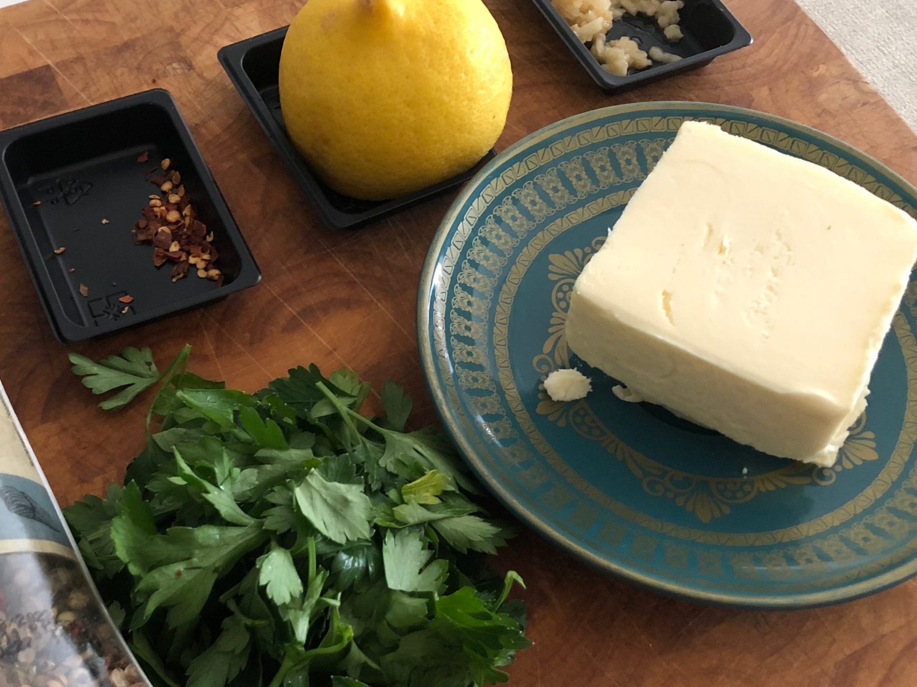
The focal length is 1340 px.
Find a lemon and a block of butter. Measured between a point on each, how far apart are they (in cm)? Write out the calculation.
Lemon: pixel (394, 78), depth ~ 36.2 cm
Block of butter: pixel (747, 294), depth ~ 34.1 cm
Offset across the image ~ 10.6 cm
Depth offset = 36.2 - 34.1 = 2.1 cm
Straight-line distance = sqrt(offset across the image**2 + depth offset**2) = sqrt(10.6**2 + 2.1**2) = 10.8 cm
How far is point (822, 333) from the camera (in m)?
0.335
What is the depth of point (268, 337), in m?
0.387
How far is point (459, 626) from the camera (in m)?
0.303
